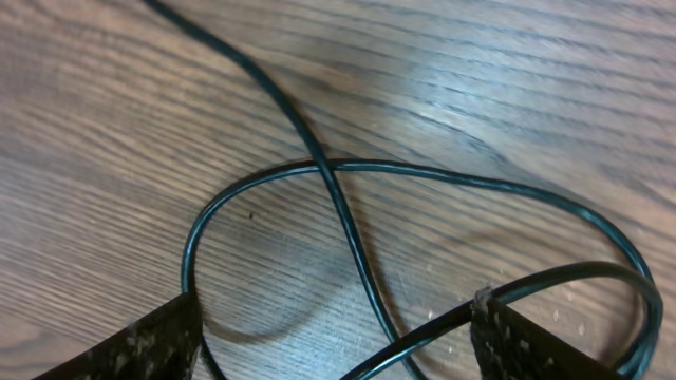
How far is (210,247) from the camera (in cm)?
15.6

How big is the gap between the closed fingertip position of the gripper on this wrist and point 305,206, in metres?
0.061

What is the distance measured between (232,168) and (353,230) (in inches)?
2.30

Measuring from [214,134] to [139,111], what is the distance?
3.5cm

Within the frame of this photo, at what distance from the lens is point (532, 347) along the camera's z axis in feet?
0.222

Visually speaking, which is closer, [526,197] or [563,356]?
[563,356]

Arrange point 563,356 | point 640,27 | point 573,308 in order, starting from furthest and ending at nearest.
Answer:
point 573,308 > point 640,27 > point 563,356

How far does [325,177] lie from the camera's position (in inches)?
5.64

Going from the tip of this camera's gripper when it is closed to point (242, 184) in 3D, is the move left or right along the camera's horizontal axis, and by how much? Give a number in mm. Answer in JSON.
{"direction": "left", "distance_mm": 41}

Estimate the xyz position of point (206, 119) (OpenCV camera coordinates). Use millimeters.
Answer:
(-56, -30, 145)

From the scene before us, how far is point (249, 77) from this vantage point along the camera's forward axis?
0.140 metres

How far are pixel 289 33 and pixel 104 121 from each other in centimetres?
9.1

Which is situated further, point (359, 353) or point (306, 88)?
point (359, 353)

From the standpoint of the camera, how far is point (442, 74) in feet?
0.438

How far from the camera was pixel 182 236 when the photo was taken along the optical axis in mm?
157

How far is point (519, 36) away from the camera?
0.422 feet

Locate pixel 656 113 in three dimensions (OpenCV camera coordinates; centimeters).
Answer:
(12.1, -2.9, 12.9)

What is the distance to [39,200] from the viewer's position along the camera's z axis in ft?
0.524

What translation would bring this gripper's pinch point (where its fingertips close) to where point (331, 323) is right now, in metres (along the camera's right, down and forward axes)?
(-0.003, 0.028, 0.063)

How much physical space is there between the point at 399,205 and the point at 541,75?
7.4 cm

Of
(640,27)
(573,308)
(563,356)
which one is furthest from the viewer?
(573,308)

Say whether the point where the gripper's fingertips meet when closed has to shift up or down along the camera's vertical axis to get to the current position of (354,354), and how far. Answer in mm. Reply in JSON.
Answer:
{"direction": "down", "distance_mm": 43}

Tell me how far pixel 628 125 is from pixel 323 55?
12.2cm

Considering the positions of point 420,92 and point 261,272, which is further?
point 261,272

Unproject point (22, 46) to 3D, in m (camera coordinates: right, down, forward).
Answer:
(-0.136, -0.062, 0.147)

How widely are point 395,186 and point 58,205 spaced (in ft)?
0.513

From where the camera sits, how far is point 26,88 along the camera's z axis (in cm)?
15.0
